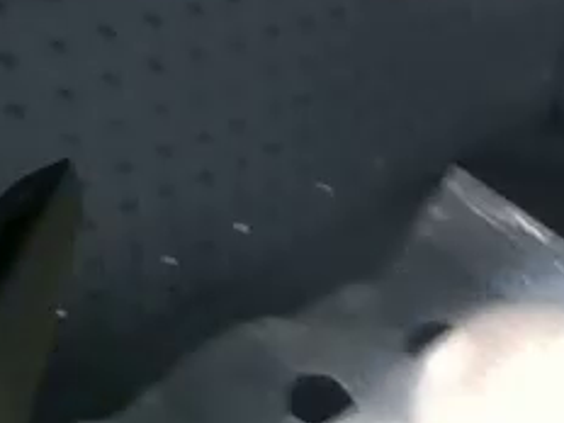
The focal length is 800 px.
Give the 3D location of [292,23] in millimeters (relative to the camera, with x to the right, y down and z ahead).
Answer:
(7, -110, 469)

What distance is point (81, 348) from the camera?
445mm

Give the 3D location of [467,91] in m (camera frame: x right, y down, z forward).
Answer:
(0.139, -0.089, 0.590)

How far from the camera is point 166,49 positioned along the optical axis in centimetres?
42.6

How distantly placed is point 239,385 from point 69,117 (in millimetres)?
229

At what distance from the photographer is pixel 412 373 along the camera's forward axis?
0.216 metres

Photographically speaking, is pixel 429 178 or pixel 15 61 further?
pixel 429 178

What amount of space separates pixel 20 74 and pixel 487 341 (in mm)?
258

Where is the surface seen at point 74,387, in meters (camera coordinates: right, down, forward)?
(-0.110, 0.095, 0.436)

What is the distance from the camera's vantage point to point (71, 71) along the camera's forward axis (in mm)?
396

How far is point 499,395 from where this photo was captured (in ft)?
0.681

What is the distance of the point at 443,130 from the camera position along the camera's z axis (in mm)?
586

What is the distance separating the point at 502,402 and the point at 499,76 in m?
0.445

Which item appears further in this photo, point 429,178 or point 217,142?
point 429,178

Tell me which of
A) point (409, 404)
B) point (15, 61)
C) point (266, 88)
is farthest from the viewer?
point (266, 88)

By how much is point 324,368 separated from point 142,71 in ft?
0.807

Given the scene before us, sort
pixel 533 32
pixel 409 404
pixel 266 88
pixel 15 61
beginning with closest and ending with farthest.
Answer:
1. pixel 409 404
2. pixel 15 61
3. pixel 266 88
4. pixel 533 32

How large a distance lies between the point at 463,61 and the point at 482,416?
1.353 ft

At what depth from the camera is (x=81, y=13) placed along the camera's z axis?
389 millimetres

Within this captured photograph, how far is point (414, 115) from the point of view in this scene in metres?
0.561

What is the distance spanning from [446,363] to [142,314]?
273 millimetres

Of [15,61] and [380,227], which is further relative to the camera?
[380,227]

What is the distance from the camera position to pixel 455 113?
23.24 inches
